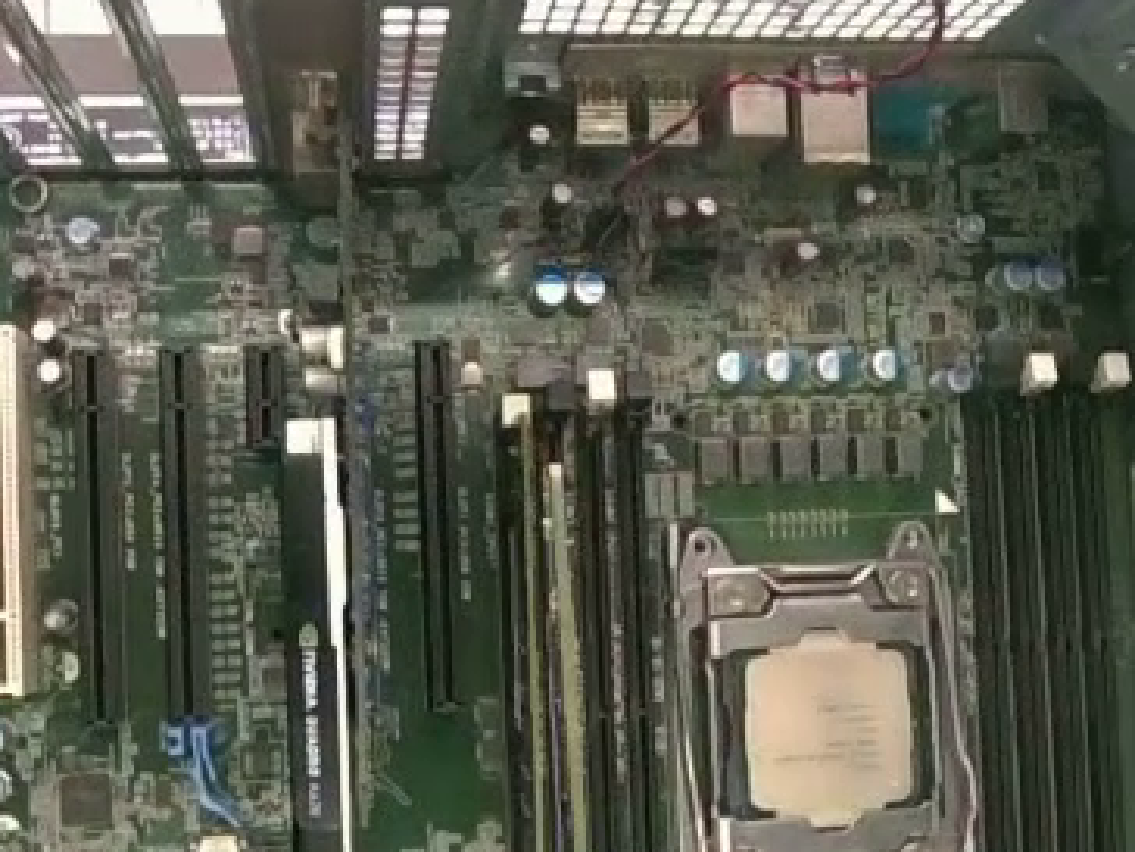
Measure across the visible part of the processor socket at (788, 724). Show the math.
Real span: about 7.6 cm
Opposite edges: (672, 734), (958, 710)
Span in pixels = sqrt((958 - 672)^2 + (734 - 710)^2) = 287 px
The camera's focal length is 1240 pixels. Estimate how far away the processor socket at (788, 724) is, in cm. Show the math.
Distance from the camera = focal length * real span / span in pixels = 1240 * 7.6 / 287 = 32.8 cm
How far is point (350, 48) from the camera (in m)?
0.230
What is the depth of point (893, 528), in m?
0.322
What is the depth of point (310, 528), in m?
0.235
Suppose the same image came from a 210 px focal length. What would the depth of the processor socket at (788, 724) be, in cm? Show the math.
Distance from the camera = focal length * real span / span in pixels = 210 * 7.6 / 287 = 5.6 cm
